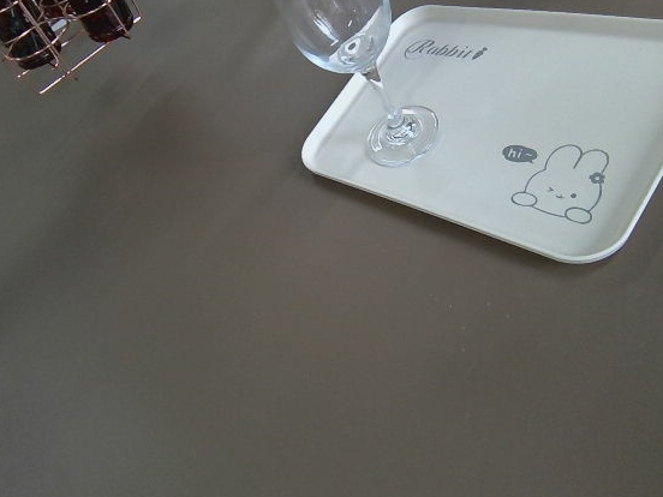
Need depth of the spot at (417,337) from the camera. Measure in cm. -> 41.0 cm or so.
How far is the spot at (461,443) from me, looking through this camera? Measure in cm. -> It's about 35.9 cm away.
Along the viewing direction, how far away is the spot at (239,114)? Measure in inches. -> 25.8 in.
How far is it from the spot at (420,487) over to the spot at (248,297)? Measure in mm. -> It comes to 224 mm.
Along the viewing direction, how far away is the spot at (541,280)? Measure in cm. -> 38.9 cm, roughly.
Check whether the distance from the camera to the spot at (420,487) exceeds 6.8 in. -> Yep.
